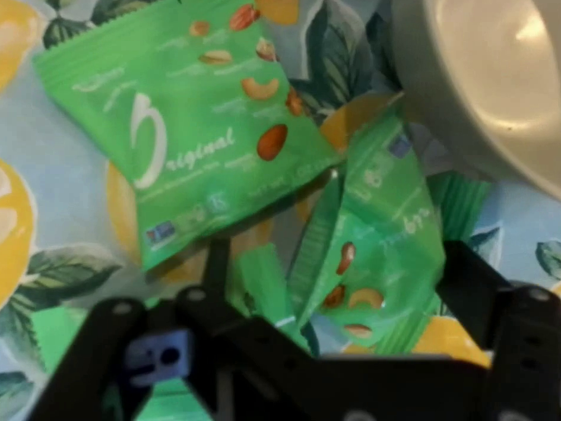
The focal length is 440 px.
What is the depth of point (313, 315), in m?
0.185
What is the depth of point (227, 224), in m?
0.162
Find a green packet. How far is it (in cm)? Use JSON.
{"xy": [168, 81], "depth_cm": 15.5}
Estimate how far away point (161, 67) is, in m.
0.157
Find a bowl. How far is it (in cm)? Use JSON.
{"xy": [513, 59], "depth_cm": 18.9}
